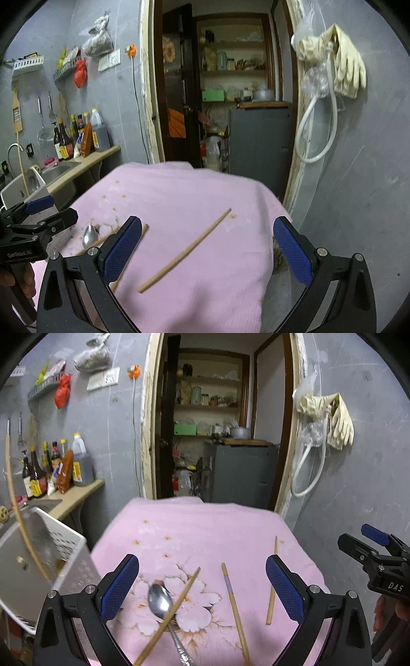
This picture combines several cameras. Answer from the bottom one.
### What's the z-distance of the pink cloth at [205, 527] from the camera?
372 millimetres

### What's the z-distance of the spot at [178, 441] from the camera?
1802 millimetres

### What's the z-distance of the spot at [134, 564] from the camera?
96 millimetres

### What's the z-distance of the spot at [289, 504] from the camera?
781 millimetres

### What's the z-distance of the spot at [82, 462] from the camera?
521 millimetres

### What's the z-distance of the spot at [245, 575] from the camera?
264 millimetres

